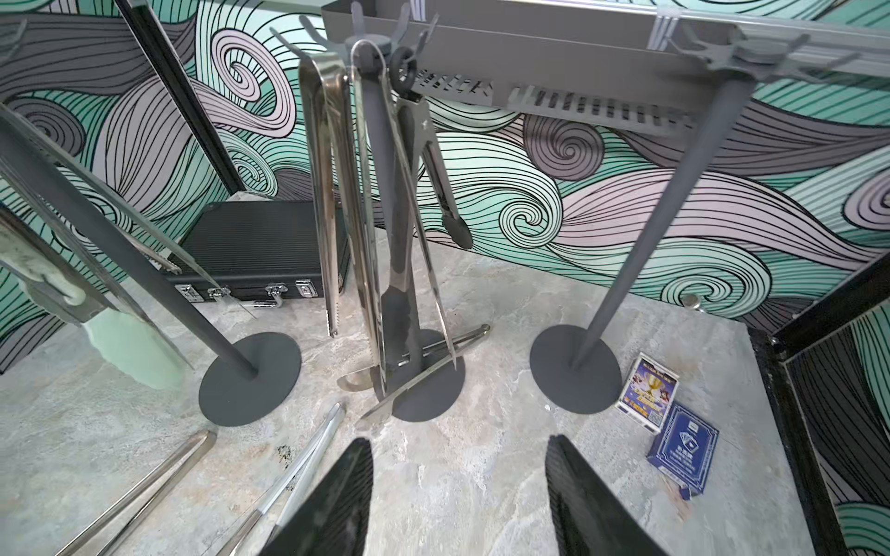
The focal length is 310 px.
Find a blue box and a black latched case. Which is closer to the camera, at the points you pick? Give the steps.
Blue box: pixel (681, 454), depth ≈ 40.9 cm
Black latched case: pixel (251, 242), depth ≈ 57.9 cm
Comparison: 40.9 < 57.9
Closer: blue box
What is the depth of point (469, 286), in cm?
60.1
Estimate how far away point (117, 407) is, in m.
0.438
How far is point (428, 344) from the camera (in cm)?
51.8
